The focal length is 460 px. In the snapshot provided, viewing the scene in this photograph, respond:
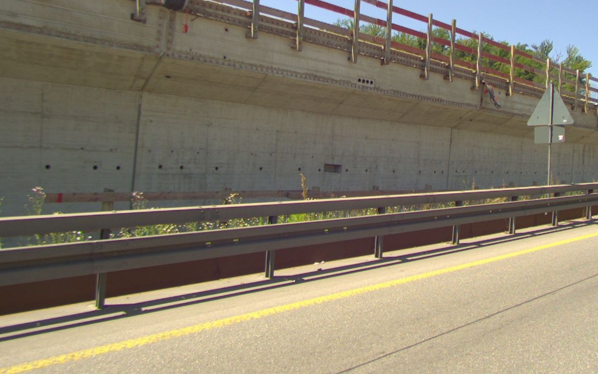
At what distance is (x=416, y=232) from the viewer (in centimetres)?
879

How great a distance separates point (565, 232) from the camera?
9276 millimetres

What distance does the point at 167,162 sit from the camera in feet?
32.0

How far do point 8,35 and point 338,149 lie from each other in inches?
296

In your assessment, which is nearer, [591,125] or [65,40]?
[65,40]

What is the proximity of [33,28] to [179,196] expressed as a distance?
3332 millimetres

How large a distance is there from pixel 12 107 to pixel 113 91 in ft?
5.27

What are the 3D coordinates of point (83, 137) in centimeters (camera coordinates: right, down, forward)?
(-392, -88, 885)

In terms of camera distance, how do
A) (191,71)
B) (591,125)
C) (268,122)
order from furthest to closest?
(591,125)
(268,122)
(191,71)

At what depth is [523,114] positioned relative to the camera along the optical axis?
15.7 metres

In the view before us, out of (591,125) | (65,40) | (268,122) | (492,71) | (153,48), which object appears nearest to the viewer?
(65,40)

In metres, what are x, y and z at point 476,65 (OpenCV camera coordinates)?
(5.51, -3.61, 13.60)

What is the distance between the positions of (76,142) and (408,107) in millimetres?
8282

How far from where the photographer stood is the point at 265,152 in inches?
434

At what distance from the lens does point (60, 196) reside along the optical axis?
7322 millimetres

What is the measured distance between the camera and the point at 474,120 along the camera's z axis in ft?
49.0

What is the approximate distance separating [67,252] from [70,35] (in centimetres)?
369

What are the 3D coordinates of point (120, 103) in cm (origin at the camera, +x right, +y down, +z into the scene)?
(-339, -155, 911)

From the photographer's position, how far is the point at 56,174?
8.68 m

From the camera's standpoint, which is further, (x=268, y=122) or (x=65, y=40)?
(x=268, y=122)

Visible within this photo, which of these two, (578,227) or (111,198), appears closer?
(111,198)

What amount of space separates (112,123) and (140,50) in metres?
1.61

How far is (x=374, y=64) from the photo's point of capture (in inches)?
446
